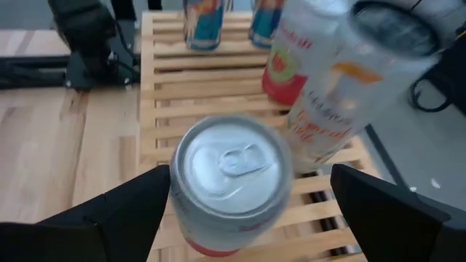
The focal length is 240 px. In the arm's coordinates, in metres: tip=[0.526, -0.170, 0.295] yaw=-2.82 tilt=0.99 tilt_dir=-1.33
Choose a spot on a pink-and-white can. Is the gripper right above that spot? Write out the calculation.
Pink-and-white can: pixel (232, 185)
Spot straight below the gripper: (253, 172)
Error right in the picture ≈ -0.010 m
Error up in the picture ≈ -0.007 m
Picture right, in the arm's axes = (cos(yaw), sin(yaw)) = (cos(-2.82), sin(-2.82)) = (-0.949, -0.316)
Picture up, in the arm's axes = (-sin(yaw), cos(yaw)) = (0.316, -0.949)
Move = error right * picture right + error up * picture up = -0.010 * (-0.949, -0.316) + (-0.007) * (0.316, -0.949) = (0.007, 0.010) m
New position = tip + move = (0.526, -0.170) + (0.007, 0.010) = (0.533, -0.160) m
Length of the move = sqrt(0.007^2 + 0.010^2) = 0.012 m
Lined up (within 0.02 m)? 0.012 < 0.02, so yes
